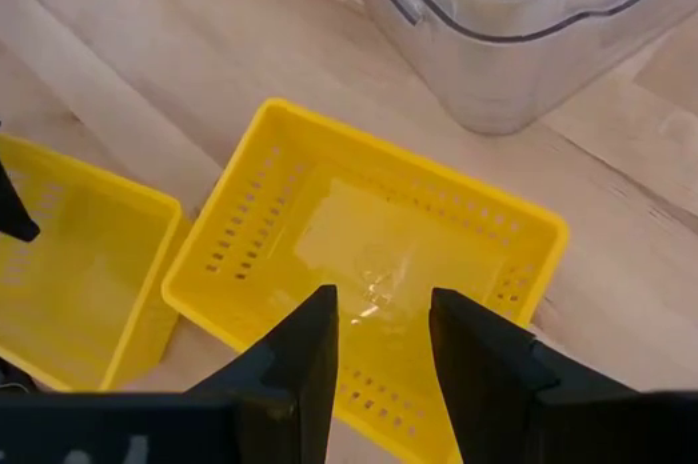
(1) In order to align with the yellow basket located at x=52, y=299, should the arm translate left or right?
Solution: left
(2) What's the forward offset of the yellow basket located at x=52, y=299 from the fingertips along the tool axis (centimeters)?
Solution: 16.3 cm
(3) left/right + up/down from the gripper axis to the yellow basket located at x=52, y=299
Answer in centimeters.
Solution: left: 21.4 cm, then down: 9.4 cm
